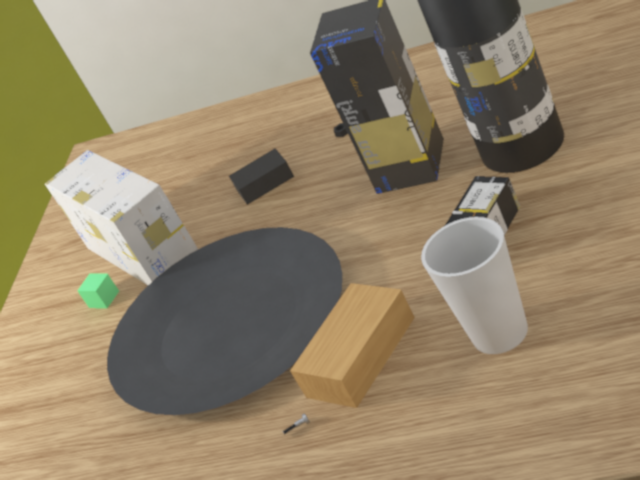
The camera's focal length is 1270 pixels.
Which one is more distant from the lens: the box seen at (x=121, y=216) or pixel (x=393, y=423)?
The box seen at (x=121, y=216).
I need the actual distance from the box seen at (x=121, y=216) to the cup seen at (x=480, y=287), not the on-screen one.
Around 43.6 centimeters.
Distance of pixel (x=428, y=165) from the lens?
Around 129.7 centimeters.
